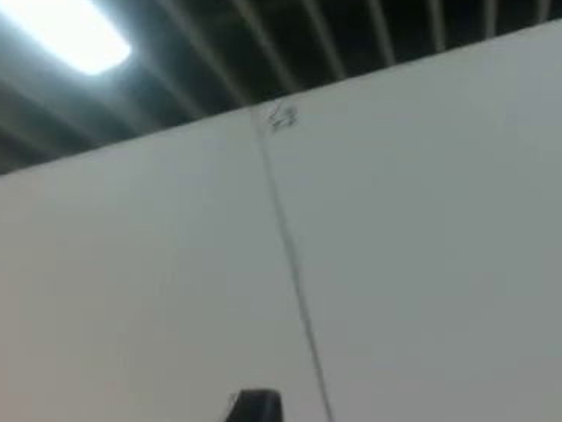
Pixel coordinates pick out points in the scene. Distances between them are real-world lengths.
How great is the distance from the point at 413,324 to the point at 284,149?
0.21 m

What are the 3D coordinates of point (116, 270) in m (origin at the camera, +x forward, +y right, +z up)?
(0.949, -0.166, -0.061)

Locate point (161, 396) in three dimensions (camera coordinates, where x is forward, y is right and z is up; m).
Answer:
(0.906, -0.115, -0.179)

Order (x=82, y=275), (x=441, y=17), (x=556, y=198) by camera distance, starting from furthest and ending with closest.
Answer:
(x=441, y=17), (x=82, y=275), (x=556, y=198)

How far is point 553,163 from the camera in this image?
33.46 inches

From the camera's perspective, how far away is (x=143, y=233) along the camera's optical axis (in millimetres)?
948

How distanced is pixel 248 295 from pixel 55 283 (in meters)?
0.21

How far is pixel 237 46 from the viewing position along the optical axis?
8.807ft

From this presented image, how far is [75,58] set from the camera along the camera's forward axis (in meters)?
2.07

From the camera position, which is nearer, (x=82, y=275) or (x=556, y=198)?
(x=556, y=198)

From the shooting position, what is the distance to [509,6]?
277.7cm

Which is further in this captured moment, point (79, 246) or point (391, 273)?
point (79, 246)

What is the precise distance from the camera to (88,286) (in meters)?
0.95

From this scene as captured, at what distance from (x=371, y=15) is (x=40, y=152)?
105.3 centimetres

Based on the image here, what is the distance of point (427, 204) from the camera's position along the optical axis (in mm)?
870

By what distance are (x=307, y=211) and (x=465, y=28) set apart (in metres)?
2.12

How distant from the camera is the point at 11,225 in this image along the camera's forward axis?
99.7 cm

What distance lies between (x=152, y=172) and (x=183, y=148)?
0.132ft

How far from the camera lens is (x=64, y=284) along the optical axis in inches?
37.91

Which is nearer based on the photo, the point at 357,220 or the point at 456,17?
the point at 357,220

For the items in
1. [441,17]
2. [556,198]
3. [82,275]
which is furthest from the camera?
[441,17]

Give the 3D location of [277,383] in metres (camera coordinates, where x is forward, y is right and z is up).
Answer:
(0.872, -0.003, -0.161)
